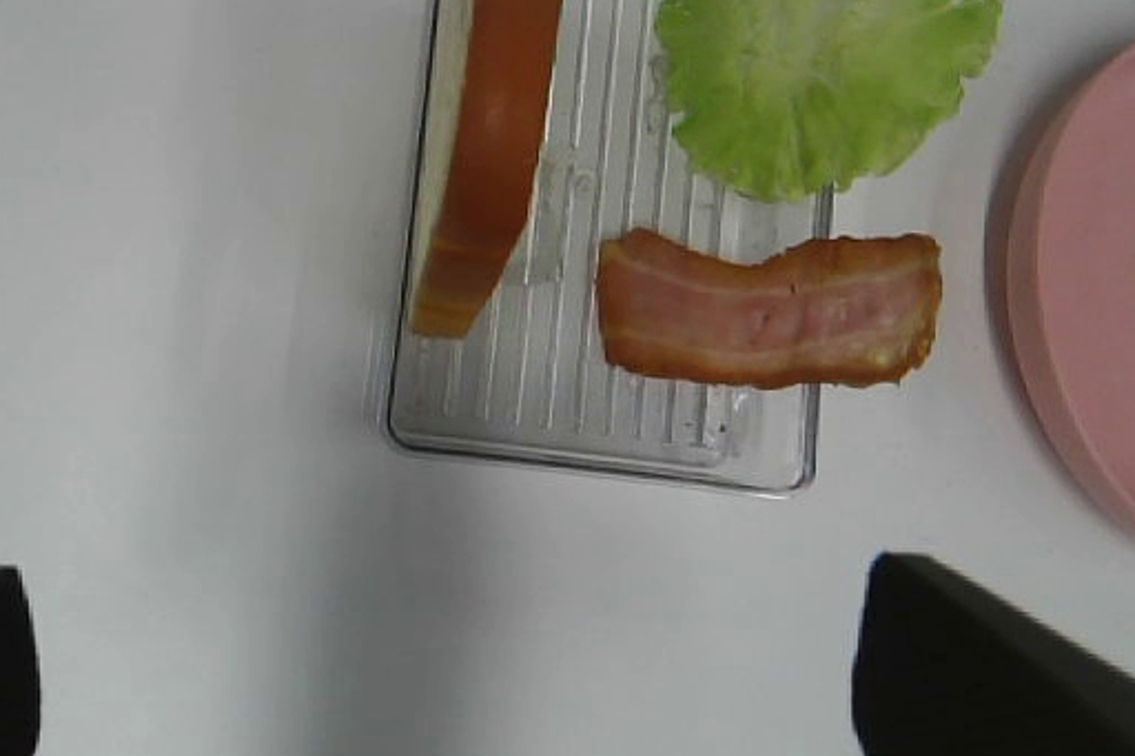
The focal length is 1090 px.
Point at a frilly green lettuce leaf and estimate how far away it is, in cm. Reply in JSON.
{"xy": [832, 9], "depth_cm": 34.4}
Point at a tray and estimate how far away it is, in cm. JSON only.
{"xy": [526, 389], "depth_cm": 36.9}
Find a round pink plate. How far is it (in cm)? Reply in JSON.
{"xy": [1082, 244], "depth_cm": 40.3}
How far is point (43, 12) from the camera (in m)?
0.353
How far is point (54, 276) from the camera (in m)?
0.344
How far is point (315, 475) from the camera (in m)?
0.353
